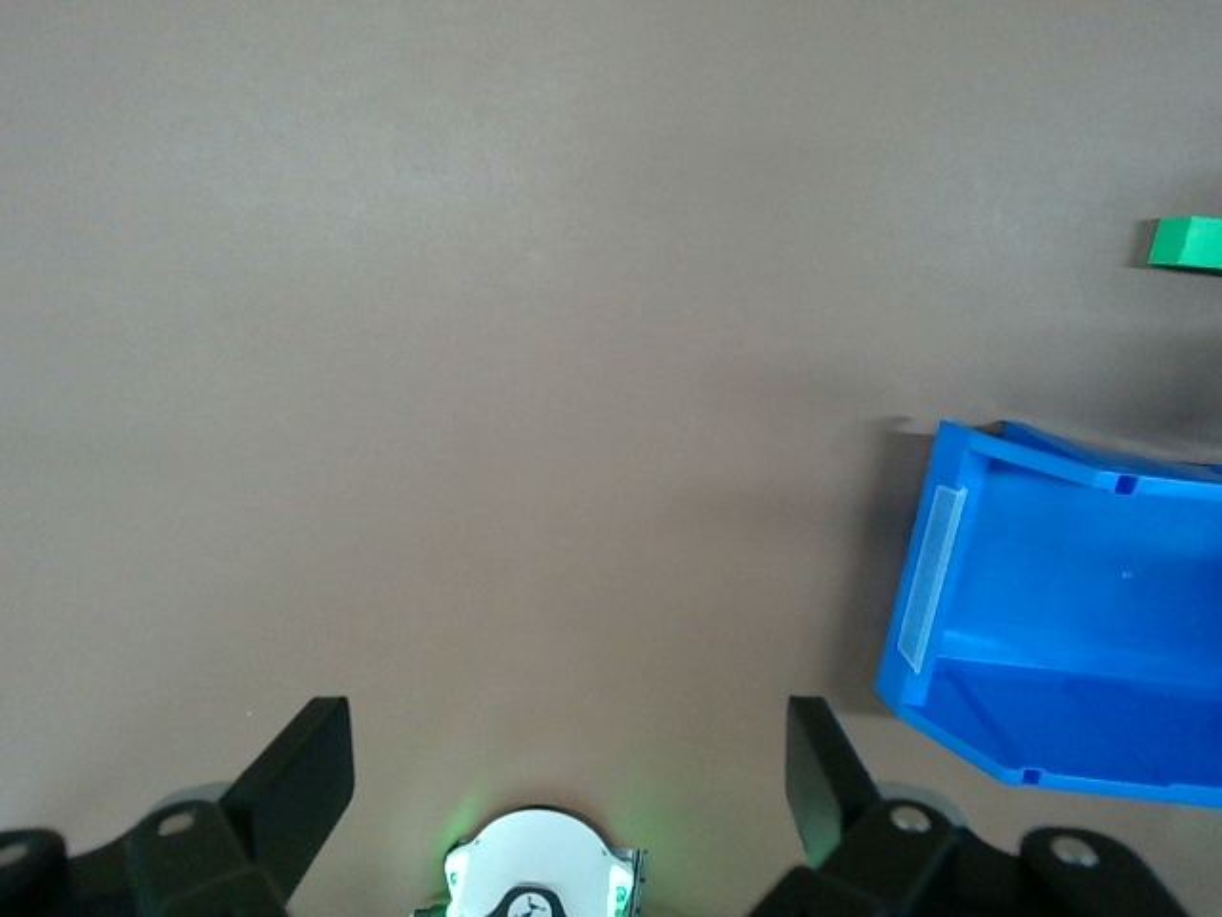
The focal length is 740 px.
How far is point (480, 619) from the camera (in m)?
0.681
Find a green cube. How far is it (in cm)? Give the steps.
Location: (1184, 241)
Opposite edges: (1184, 216), (1184, 268)
Apparent size = 268 − 216 = 52 px
True size ≈ 3.8 cm
Depth = focal length × true size ÷ apparent size = 740 × 3.8 ÷ 52 = 54.1 cm
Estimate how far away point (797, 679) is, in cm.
68.7
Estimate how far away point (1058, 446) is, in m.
0.544
